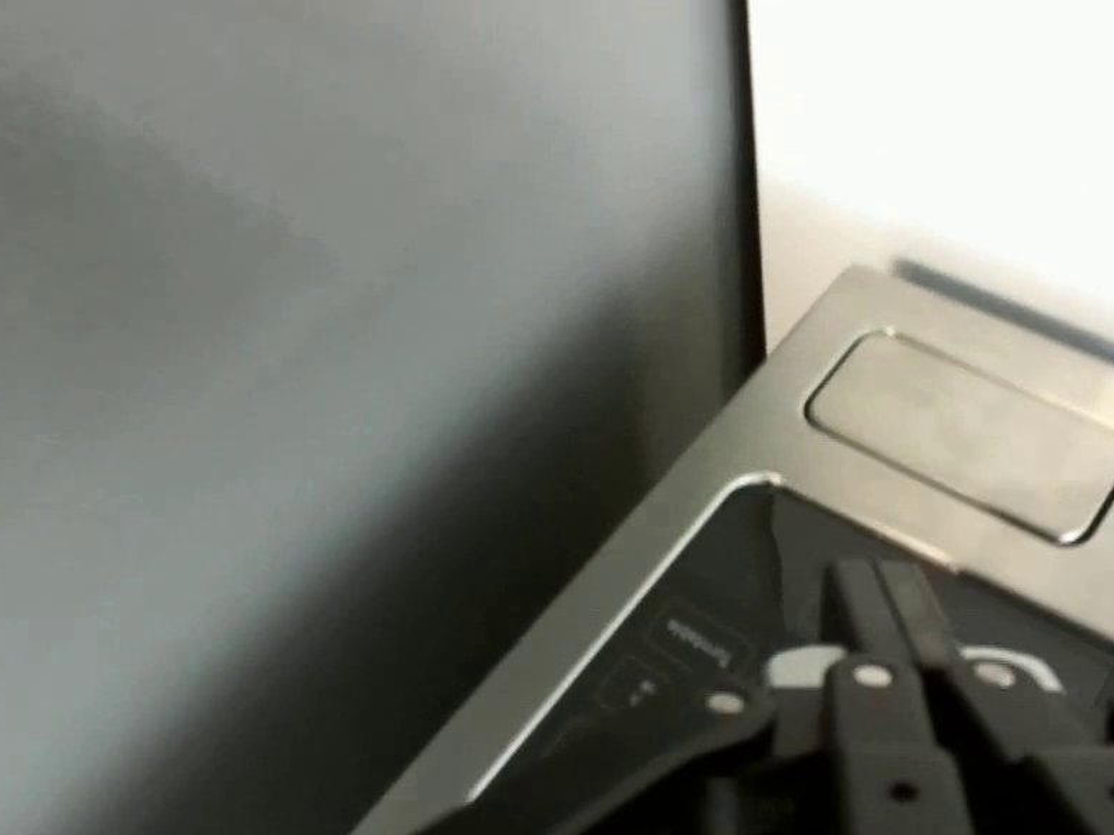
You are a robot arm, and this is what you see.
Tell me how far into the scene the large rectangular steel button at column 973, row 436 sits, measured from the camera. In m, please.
0.220
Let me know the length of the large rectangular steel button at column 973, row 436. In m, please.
0.063
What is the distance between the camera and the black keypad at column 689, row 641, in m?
0.201
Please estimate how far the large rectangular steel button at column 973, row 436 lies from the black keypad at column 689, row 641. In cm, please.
7.4
